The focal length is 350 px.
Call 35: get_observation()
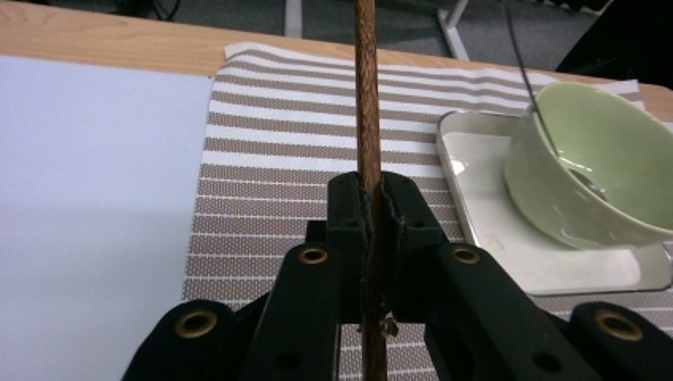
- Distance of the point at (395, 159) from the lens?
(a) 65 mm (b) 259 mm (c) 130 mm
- b
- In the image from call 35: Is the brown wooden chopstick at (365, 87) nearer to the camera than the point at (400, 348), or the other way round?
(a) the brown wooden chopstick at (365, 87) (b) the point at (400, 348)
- a
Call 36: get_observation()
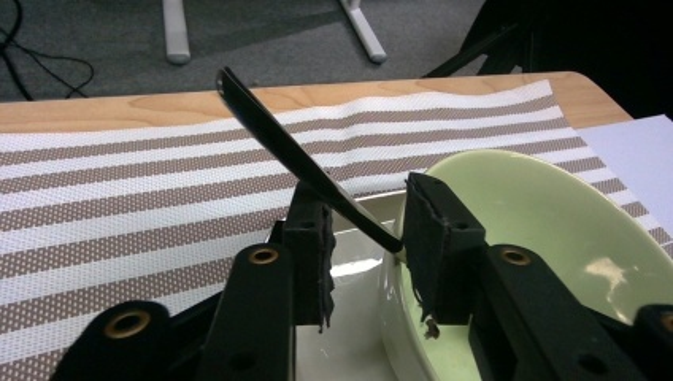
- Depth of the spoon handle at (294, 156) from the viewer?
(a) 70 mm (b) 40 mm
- a
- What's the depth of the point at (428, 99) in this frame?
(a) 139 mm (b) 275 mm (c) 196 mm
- b
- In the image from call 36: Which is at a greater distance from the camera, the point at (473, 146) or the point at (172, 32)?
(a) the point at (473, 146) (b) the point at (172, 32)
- b
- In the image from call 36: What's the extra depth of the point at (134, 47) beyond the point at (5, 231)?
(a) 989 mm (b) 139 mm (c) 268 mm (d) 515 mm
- a
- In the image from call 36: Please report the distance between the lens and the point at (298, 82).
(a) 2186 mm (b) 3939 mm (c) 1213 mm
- c
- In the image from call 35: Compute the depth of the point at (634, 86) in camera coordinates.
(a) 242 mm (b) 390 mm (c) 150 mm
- b
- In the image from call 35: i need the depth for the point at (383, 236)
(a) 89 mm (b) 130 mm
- a
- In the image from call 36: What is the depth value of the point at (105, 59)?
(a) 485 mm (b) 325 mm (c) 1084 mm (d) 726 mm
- c
